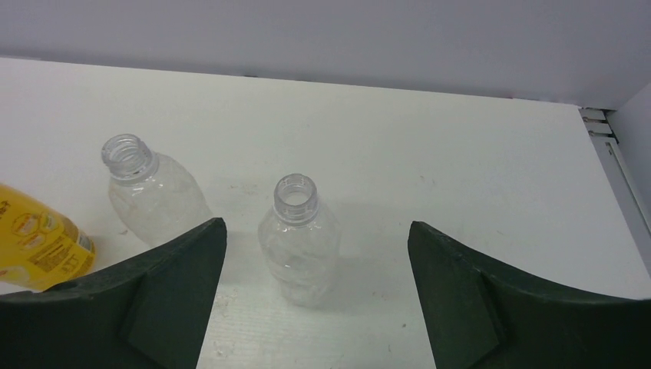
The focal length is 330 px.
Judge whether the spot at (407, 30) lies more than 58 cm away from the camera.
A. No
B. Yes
A
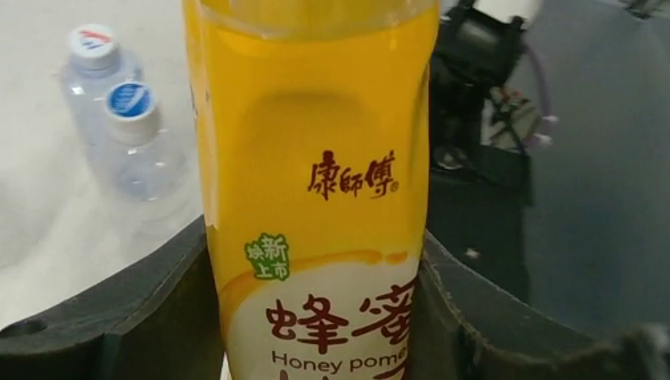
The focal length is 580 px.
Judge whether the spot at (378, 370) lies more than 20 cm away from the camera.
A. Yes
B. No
B
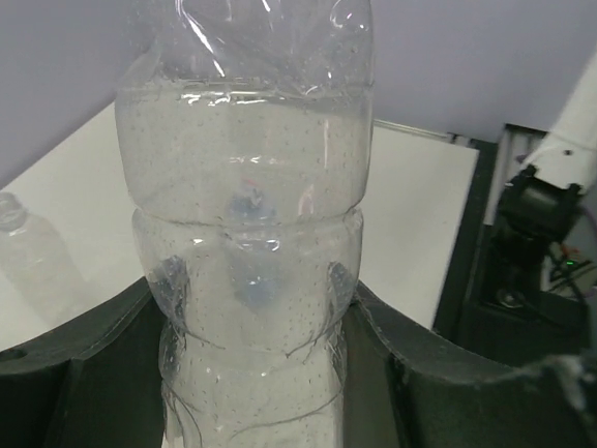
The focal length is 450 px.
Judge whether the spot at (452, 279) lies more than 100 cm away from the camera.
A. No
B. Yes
A
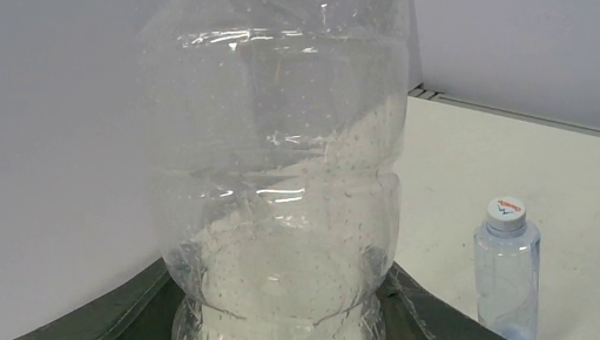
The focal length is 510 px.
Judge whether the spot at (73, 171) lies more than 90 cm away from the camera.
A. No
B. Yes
A
